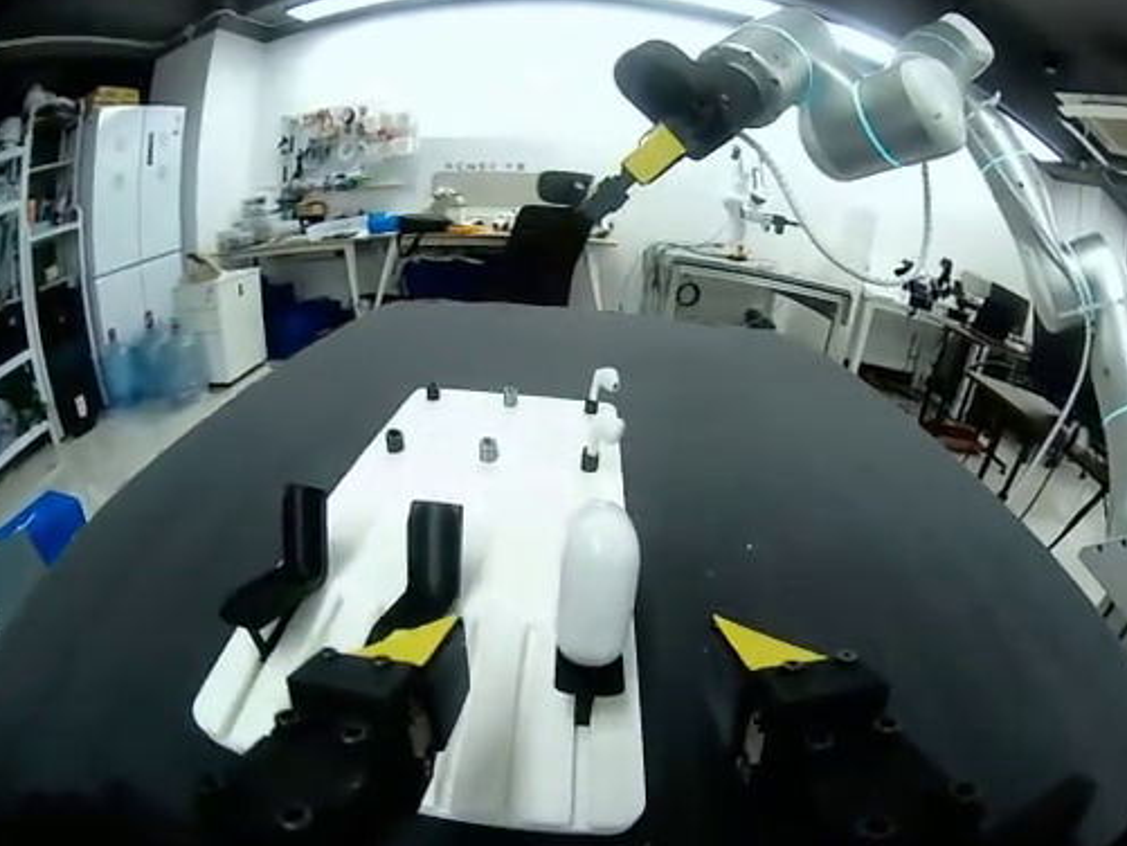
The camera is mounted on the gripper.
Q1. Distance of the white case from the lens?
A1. It's about 0.129 meters away.

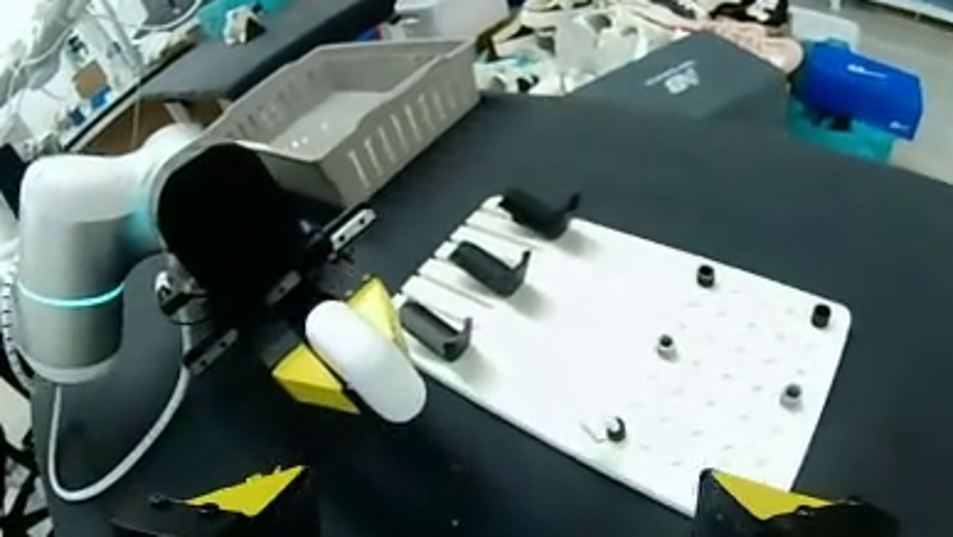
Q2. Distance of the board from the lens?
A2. It's about 0.278 meters away.

